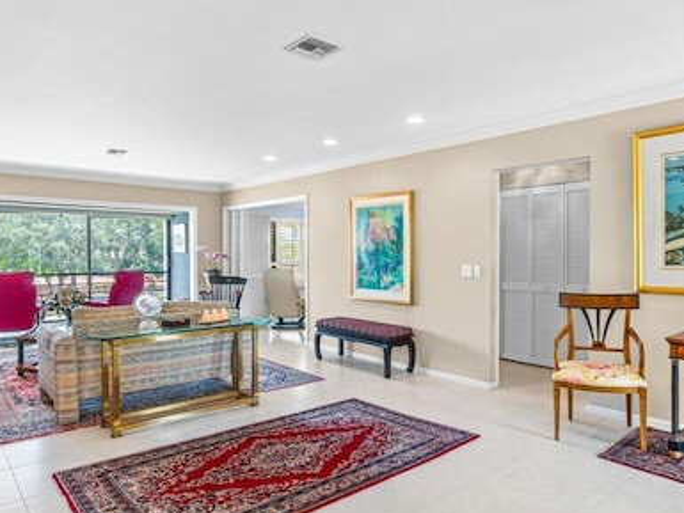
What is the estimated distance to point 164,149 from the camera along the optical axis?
6027 millimetres

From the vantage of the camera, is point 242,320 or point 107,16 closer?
point 107,16

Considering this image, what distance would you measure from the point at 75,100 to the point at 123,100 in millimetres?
360

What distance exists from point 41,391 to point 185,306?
4.67 feet

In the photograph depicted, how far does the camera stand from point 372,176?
19.7 ft

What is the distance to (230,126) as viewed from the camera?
4895 millimetres

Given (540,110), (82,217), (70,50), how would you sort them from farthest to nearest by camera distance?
(82,217), (540,110), (70,50)

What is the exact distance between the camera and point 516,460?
3105mm

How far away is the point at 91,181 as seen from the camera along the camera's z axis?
25.6 ft

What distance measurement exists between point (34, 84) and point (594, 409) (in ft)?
15.6

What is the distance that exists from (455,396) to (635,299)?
1.73 metres

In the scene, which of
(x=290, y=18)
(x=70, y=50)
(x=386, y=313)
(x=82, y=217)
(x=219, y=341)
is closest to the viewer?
(x=290, y=18)

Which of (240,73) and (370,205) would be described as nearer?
(240,73)

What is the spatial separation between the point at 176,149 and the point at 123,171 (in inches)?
79.6

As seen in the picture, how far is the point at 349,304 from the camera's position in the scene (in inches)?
252

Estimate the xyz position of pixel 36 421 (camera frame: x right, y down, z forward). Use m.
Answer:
(-2.26, 1.23, 4.07)

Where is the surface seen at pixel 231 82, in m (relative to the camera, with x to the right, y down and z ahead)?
(-0.74, -1.20, 3.61)

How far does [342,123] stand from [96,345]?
2.74m

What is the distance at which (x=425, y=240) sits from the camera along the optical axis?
5395 mm

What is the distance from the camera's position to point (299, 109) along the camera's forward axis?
4.25 metres

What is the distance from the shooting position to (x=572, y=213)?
17.6 ft

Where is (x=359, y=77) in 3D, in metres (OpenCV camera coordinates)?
(0.13, -1.20, 3.44)
